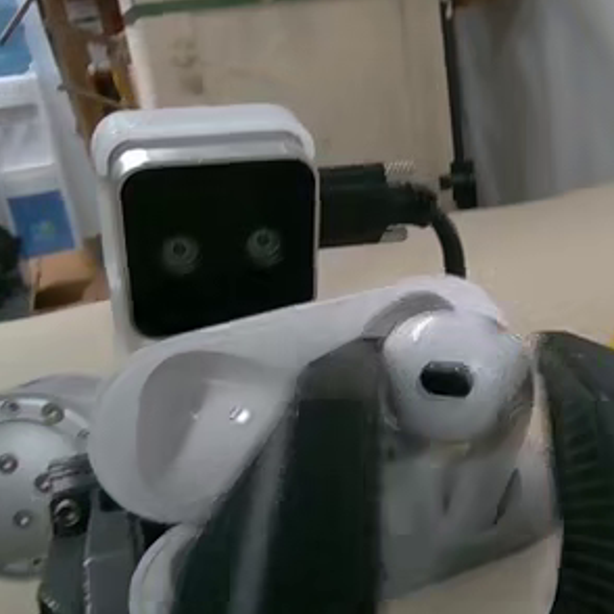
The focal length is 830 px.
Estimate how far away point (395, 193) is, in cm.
20.6
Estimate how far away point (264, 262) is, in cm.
18.4
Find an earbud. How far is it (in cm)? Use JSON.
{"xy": [456, 364], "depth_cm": 9.6}
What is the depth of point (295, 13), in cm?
98.9
